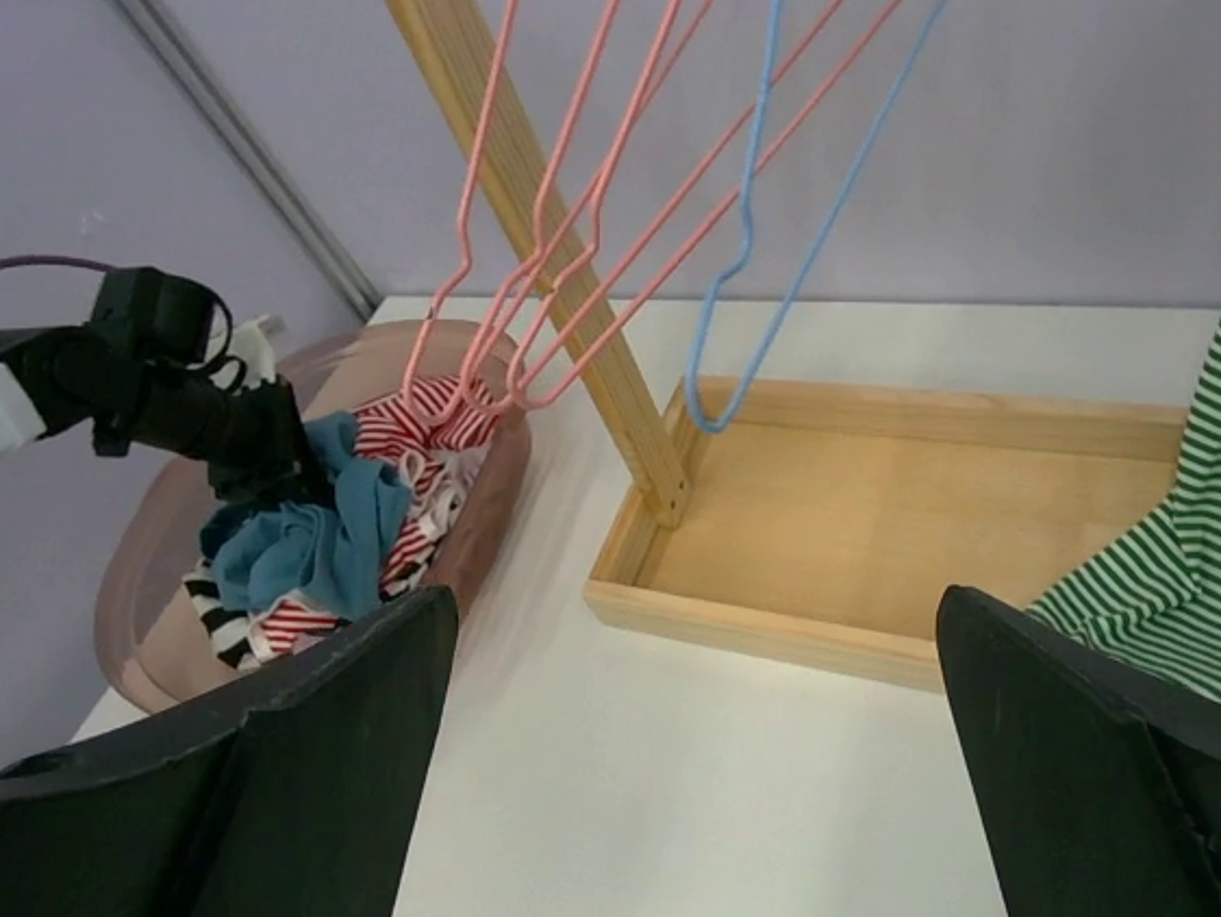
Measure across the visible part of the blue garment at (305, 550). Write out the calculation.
Real size ≈ 15.8 cm
Edge pixels: (246, 609), (391, 467)
Size in the image = √((391 - 246)² + (609 - 467)²) = 203 px
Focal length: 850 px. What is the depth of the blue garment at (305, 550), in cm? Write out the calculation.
Distance = focal length × real size / size in the image = 850 × 15.8 / 203 = 66.2 cm
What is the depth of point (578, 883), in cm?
58.9
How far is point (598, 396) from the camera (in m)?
0.615
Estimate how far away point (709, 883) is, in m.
0.566
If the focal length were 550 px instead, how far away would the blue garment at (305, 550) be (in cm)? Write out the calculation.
Distance = focal length × real size / size in the image = 550 × 15.8 / 203 = 42.8 cm
